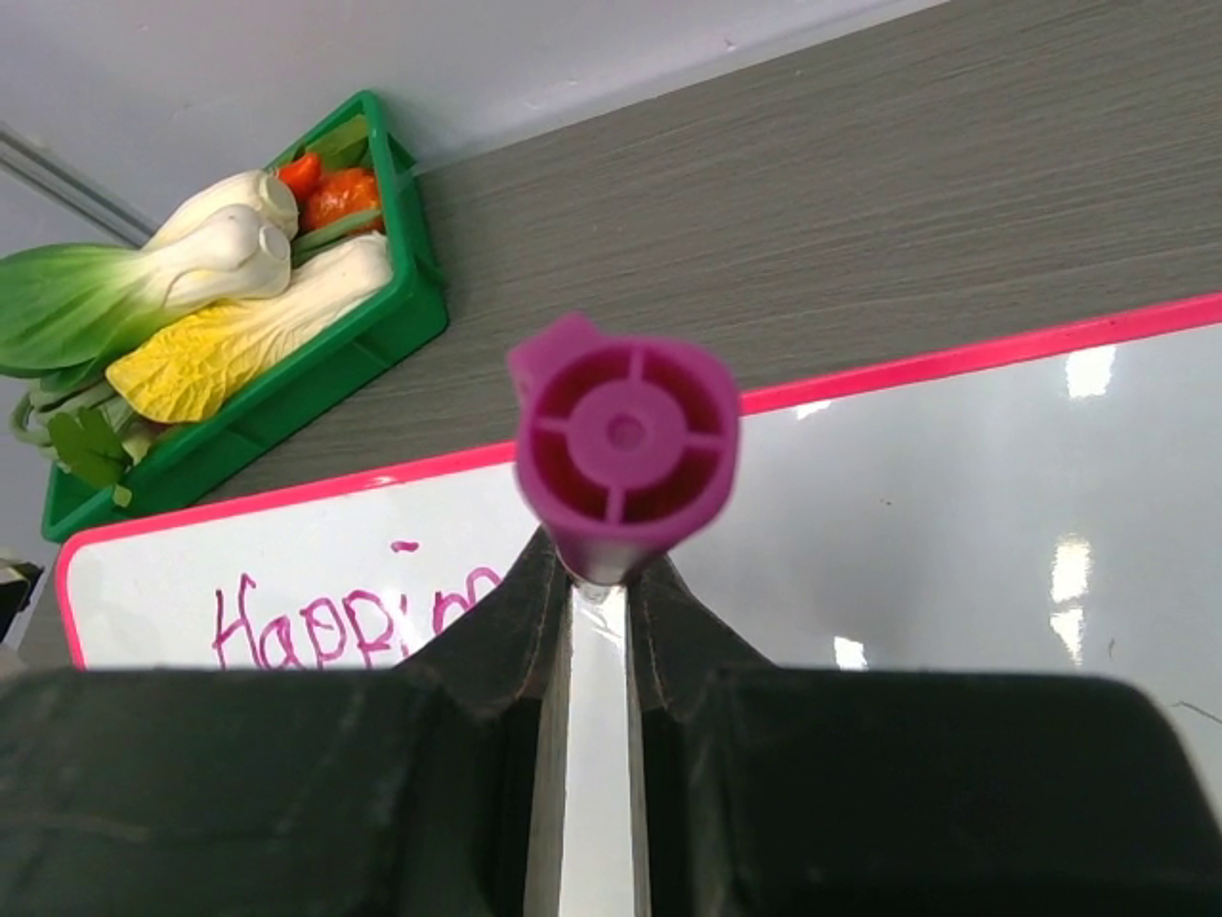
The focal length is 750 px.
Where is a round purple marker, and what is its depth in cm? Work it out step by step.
Location: (631, 419)
Endpoints: (556, 324), (689, 535)
Apparent size = √((689 − 556)² + (535 − 324)²) = 249 px
Actual size ≈ 1.7 cm
Distance from the camera = focal length × actual size / apparent size = 750 × 1.7 / 249 = 5.1 cm
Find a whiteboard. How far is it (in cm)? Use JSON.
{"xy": [999, 505], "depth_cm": 16.2}
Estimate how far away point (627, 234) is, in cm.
47.7
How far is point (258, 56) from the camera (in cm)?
58.6
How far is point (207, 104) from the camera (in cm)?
63.8
